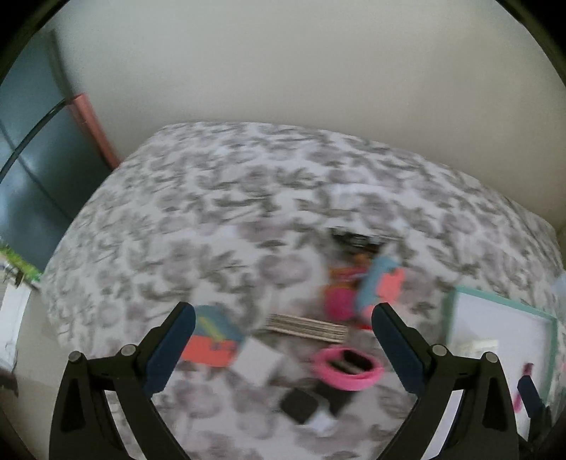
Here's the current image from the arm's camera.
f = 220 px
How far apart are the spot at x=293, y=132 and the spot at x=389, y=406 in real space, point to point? 20.2 inches
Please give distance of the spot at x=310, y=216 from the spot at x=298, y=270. 3.3 inches
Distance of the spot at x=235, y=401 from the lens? 7.5 inches
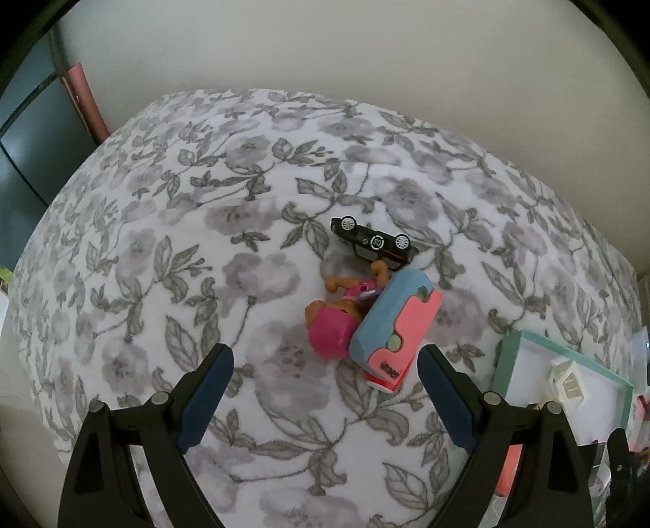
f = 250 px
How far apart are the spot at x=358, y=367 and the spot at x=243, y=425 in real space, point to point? 3.8 inches
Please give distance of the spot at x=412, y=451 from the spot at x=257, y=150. 14.0 inches
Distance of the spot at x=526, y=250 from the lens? 8.1 inches
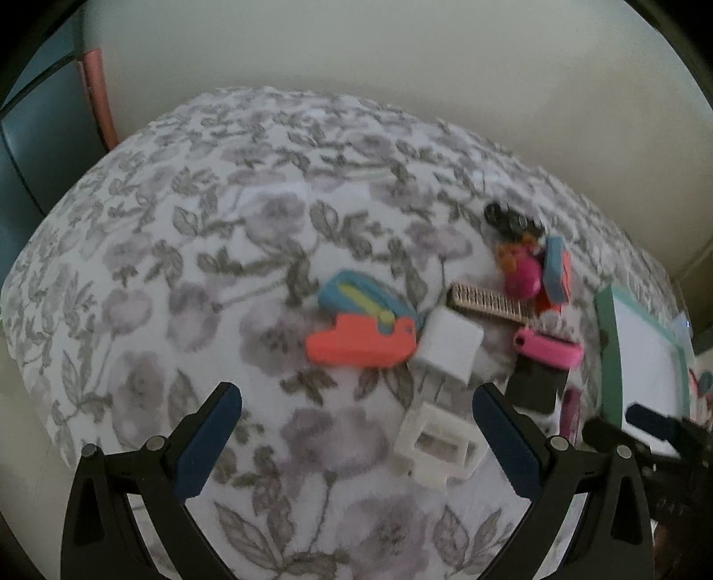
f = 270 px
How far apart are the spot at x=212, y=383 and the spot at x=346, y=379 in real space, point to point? 3.6 inches
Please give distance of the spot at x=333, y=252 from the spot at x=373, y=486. 7.1 inches
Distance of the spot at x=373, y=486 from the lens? 5.7 inches
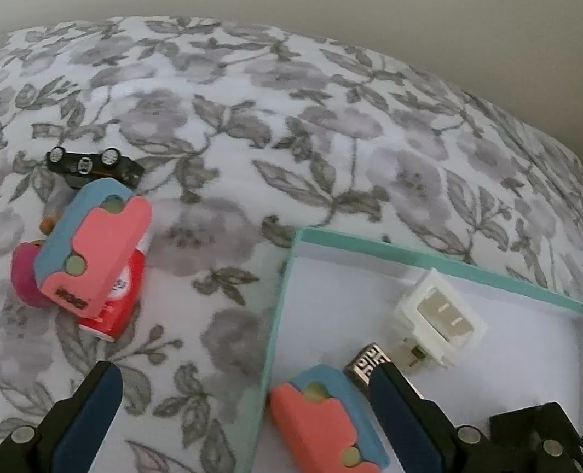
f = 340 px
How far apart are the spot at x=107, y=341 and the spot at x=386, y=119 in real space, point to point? 11.0 inches
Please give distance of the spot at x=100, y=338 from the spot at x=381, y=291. 6.6 inches
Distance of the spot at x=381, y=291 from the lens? 7.9 inches
